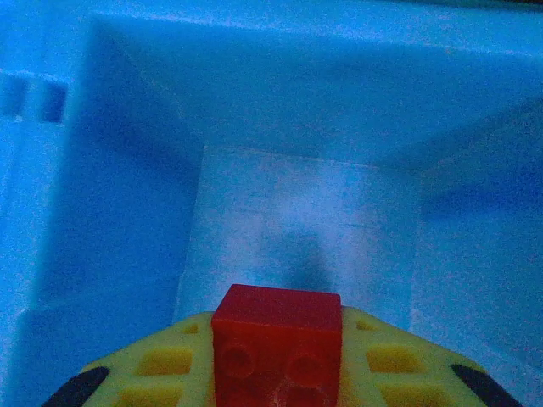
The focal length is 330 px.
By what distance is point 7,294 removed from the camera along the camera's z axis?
0.079 meters

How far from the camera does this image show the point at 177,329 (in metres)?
0.078

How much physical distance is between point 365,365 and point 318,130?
0.107 meters

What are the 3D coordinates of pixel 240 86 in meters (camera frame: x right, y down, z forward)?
(-0.012, -0.043, 0.119)

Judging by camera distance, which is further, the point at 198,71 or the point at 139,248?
the point at 139,248

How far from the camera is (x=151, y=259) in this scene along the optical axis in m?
0.143

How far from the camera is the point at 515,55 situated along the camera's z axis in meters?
0.086

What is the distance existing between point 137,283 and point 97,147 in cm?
6.1

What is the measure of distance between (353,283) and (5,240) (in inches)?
5.92

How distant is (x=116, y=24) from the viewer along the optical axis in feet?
0.293

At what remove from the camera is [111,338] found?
0.392 feet

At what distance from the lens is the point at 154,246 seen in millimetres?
144

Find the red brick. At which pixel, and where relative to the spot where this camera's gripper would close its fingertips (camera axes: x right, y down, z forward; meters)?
(276, 347), offset (-0.001, -0.002, -0.017)

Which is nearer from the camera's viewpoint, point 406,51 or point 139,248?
point 406,51

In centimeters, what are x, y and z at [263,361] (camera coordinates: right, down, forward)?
(-0.2, 3.6, 7.7)

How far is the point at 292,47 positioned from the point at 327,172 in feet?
0.324

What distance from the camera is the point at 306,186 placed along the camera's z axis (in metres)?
0.186

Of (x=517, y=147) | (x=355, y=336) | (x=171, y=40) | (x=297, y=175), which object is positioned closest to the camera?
(x=355, y=336)
